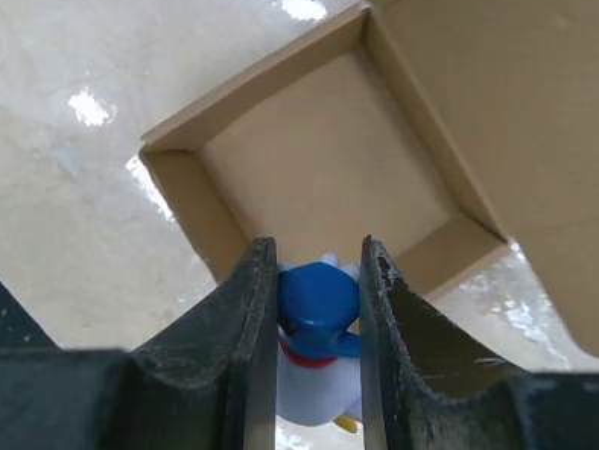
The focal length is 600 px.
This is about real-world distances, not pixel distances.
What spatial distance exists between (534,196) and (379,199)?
0.10 metres

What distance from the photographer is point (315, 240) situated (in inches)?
11.72

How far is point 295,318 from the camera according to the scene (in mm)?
95

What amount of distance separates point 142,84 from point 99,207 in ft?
0.22

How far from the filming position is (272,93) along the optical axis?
29.1 cm

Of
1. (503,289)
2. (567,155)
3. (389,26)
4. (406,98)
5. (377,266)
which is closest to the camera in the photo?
(377,266)

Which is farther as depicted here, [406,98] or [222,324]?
[406,98]

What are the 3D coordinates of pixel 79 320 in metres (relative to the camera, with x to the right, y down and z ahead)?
(-0.112, 0.048, 0.313)

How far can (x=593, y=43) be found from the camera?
6.34 inches

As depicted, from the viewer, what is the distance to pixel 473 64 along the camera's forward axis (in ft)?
0.65

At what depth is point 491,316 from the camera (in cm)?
29.1

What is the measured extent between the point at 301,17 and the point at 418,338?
0.780 feet

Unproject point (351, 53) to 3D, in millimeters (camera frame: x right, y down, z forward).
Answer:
(26, -84, 289)

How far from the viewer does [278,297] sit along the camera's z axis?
105 mm

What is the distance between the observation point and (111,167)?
30.6 centimetres

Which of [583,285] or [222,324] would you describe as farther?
[583,285]

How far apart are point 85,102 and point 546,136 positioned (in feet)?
0.74
